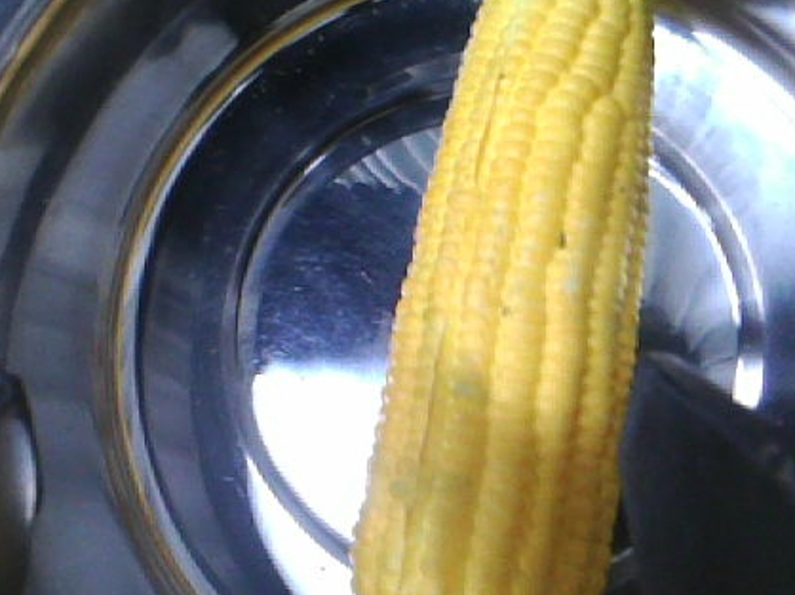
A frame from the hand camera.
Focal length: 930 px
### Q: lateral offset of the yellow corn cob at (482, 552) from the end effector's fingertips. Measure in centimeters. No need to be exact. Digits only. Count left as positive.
-3

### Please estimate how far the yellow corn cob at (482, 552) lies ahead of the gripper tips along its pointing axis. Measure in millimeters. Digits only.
34

